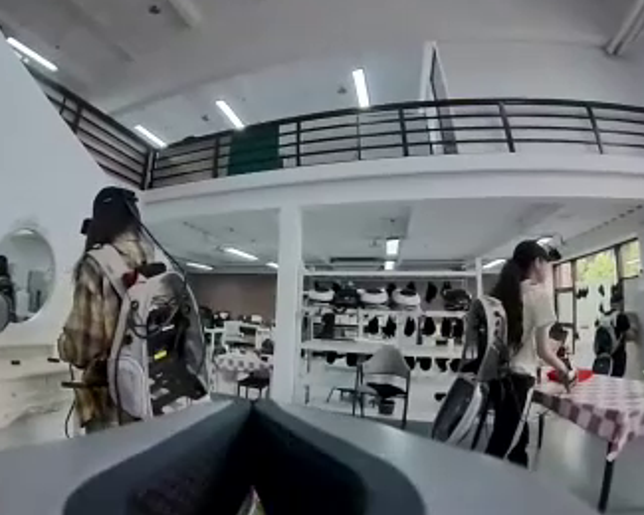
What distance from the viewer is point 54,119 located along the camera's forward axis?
136.7 centimetres

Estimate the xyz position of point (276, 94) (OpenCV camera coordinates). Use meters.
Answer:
(-0.856, -3.433, 5.756)

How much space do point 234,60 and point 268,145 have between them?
188.2 cm

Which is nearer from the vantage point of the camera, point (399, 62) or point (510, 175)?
point (510, 175)

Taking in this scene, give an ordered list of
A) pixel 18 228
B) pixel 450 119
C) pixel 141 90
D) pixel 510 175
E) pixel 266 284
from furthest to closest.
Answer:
pixel 266 284
pixel 141 90
pixel 450 119
pixel 510 175
pixel 18 228

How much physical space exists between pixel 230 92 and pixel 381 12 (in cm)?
333.4

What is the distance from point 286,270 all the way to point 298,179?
43.85 inches

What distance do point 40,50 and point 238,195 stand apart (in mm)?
5800

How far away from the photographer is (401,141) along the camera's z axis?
3.839 metres

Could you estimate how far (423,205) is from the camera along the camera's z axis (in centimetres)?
356.4

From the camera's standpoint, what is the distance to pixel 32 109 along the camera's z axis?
3.931 feet

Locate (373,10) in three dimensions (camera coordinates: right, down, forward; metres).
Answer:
(0.937, -3.732, 3.870)

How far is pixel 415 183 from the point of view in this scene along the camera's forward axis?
10.982ft

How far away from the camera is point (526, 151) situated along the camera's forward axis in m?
3.323

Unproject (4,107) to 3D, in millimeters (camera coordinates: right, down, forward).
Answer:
(-1767, -892, 1011)

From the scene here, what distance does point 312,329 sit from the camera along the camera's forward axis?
3937 millimetres

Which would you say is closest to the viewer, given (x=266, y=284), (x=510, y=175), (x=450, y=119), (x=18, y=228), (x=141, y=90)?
(x=18, y=228)

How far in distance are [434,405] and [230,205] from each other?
3659mm

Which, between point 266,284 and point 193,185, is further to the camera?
point 266,284

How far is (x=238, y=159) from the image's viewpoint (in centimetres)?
413.2

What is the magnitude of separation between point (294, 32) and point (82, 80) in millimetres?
5038

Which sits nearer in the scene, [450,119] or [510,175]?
[510,175]

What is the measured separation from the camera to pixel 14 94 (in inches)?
41.57
